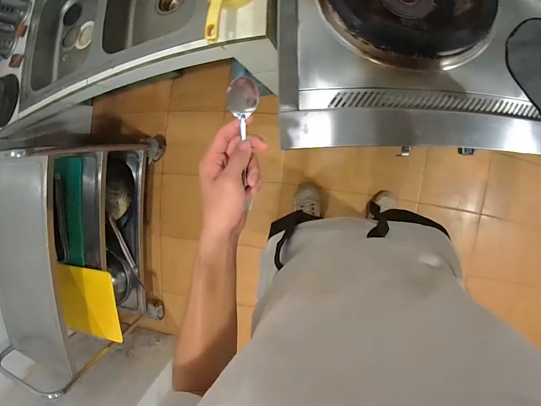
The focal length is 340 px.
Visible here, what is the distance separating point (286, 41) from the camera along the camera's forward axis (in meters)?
0.646

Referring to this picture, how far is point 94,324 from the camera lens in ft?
3.800

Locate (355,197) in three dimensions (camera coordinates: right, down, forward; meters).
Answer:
(0.360, -0.028, 1.415)

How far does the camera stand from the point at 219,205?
380 mm

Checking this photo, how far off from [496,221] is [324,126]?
116.0cm

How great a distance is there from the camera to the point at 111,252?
146.7 cm

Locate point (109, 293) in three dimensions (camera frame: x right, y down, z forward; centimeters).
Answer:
(-63.8, 31.2, 116.3)

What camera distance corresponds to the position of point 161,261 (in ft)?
5.595

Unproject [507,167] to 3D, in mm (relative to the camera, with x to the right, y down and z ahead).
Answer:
(1041, -205, 1242)

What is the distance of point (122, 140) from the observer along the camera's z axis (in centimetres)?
168.2

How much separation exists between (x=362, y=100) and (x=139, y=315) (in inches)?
52.85

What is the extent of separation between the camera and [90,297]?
1178 mm

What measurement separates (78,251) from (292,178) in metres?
0.953

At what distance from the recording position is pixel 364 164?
1368 millimetres

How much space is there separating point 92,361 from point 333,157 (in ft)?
4.101

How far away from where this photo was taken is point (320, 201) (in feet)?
4.702
